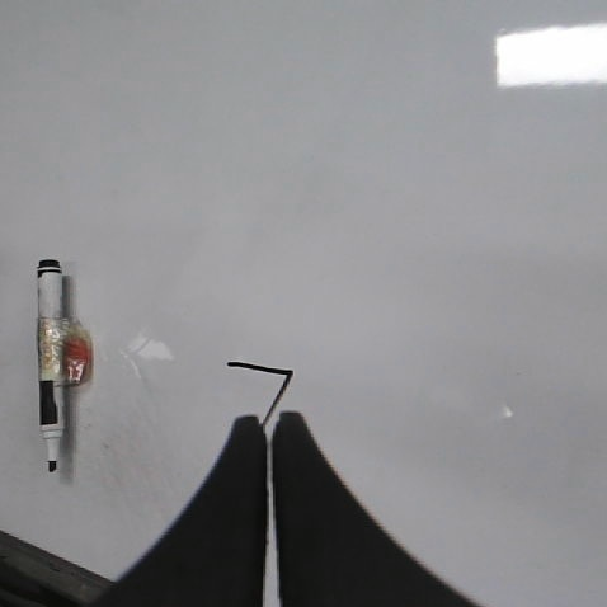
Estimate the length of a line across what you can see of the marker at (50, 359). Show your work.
Actual size ~ 14.0 cm
Opposite edges: (49, 259), (53, 470)
Size in pixels = sqrt((53 - 49)**2 + (470 - 259)**2) = 211 px
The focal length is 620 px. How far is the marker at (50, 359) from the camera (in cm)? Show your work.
Depth = focal length * actual size / size in pixels = 620 * 14.0 / 211 = 41.1 cm
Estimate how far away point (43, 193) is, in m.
0.459
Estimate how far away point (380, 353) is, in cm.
32.9
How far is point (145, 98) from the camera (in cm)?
42.2
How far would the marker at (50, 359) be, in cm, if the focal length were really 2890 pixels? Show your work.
Depth = focal length * actual size / size in pixels = 2890 * 14.0 / 211 = 191.8 cm
